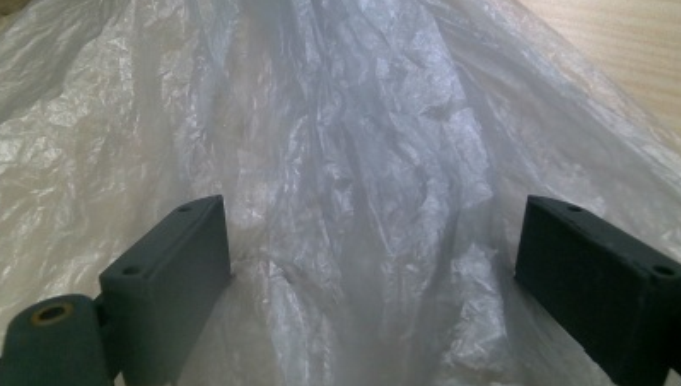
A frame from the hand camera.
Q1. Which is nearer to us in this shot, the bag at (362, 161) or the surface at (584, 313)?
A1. the surface at (584, 313)

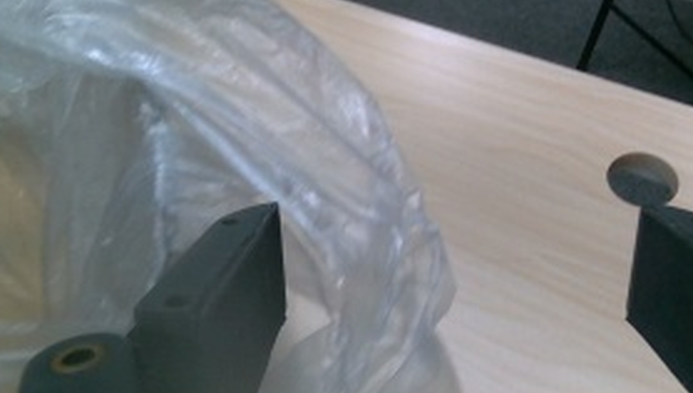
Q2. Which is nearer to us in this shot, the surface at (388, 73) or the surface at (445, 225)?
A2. the surface at (445, 225)

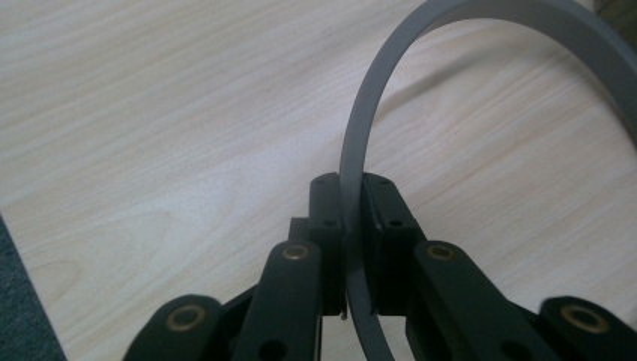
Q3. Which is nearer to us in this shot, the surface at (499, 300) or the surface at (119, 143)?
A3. the surface at (499, 300)

